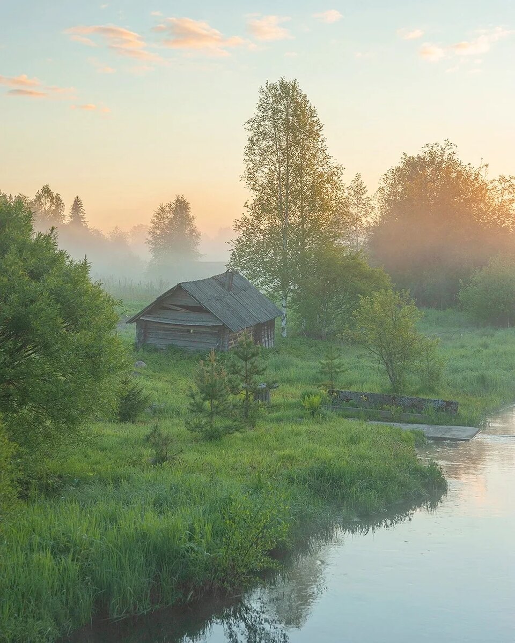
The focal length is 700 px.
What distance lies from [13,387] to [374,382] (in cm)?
1509

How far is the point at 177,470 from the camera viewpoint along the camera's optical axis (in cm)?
1380

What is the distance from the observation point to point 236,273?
3775 cm

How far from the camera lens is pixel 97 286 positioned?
47.2ft

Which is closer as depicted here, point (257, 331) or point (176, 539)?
point (176, 539)

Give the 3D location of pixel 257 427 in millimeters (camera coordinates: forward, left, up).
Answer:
(18641, -7, -2837)

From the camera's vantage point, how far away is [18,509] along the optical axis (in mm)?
10312

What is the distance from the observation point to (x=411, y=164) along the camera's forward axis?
63562 mm

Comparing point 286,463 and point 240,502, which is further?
point 286,463

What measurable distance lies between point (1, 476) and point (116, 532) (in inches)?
78.7

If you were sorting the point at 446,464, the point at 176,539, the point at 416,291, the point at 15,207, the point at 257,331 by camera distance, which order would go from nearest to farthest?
the point at 176,539 < the point at 15,207 < the point at 446,464 < the point at 257,331 < the point at 416,291

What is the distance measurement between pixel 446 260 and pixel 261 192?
20545mm

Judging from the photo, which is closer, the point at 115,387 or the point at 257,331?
the point at 115,387

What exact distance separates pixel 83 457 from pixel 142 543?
5401 mm

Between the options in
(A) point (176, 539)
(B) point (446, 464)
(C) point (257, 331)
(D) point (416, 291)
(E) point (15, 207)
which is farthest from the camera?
(D) point (416, 291)

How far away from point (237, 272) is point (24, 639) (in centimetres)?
3120

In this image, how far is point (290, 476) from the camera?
46.5ft

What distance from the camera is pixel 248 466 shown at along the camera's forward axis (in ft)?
47.9

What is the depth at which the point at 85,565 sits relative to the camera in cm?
959

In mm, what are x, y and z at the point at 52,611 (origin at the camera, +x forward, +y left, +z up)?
(8859, 2592, -3679)

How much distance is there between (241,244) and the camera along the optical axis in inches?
1679

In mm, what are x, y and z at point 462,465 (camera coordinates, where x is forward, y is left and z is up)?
(16609, -4859, -3420)

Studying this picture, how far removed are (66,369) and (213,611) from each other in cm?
509
